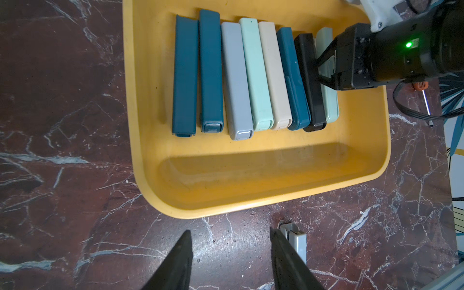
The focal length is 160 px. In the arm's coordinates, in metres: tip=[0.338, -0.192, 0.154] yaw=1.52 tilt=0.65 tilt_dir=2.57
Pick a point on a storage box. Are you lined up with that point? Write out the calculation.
Storage box: pixel (226, 206)
Spot straight below the gripper: (206, 205)
Gap right in the image ≈ 0.019 m
Gap up in the image ≈ -0.002 m
Image right, in the arm's axes = (cos(yaw), sin(yaw)) = (cos(1.52), sin(1.52)) = (0.051, 0.999)
Image up, in the arm's axes = (-sin(yaw), cos(yaw)) = (-0.999, 0.051)
Move = gap right × image right + gap up × image up = 0.019 × (0.051, 0.999) + (-0.002) × (-0.999, 0.051) = (0.003, 0.019) m
Goal = tip + move = (0.338, -0.192) + (0.003, 0.019) = (0.341, -0.173) m
Length of the move = √(0.003² + 0.019²) = 0.019 m
Lined up (within 0.02 m)? 0.019 < 0.02, so yes
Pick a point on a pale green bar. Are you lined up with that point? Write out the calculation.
Pale green bar: pixel (331, 107)
Spot straight below the gripper: (206, 205)
Gap right in the image ≈ 0.202 m
Gap up in the image ≈ 0.117 m
Image right, in the arm's axes = (cos(yaw), sin(yaw)) = (cos(1.52), sin(1.52)) = (0.051, 0.999)
Image up, in the arm's axes = (-sin(yaw), cos(yaw)) = (-0.999, 0.051)
Move = gap right × image right + gap up × image up = 0.202 × (0.051, 0.999) + 0.117 × (-0.999, 0.051) = (-0.107, 0.208) m
Goal = tip + move = (0.338, -0.192) + (-0.107, 0.208) = (0.231, 0.016) m
Length of the move = √((-0.107)² + 0.208²) = 0.234 m
Lined up (within 0.02 m)? 0.234 ≥ 0.02, so no
